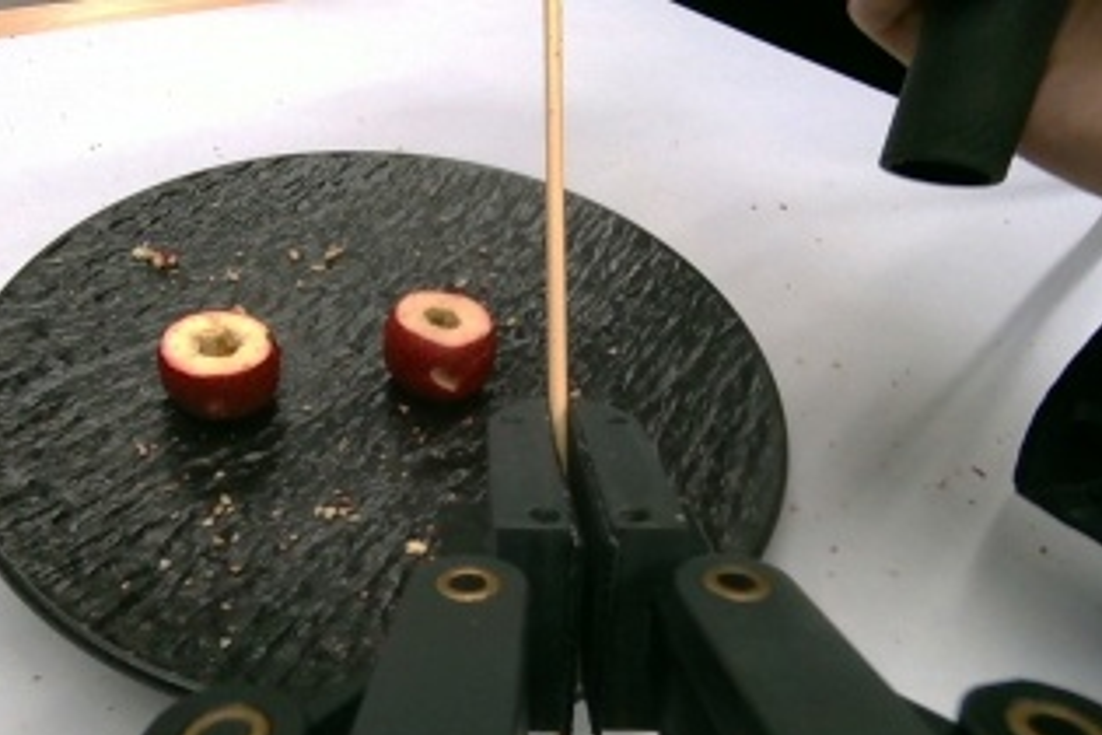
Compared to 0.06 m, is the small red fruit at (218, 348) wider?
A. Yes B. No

B

